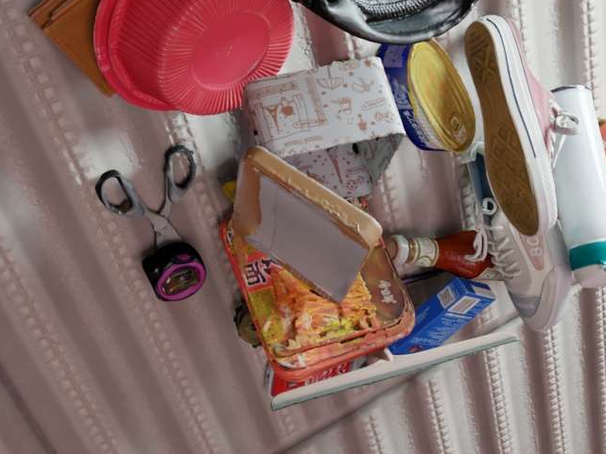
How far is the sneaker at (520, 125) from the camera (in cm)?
92.6
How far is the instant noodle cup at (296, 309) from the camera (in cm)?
90.7
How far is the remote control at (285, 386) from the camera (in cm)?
105.2
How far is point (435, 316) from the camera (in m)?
1.049
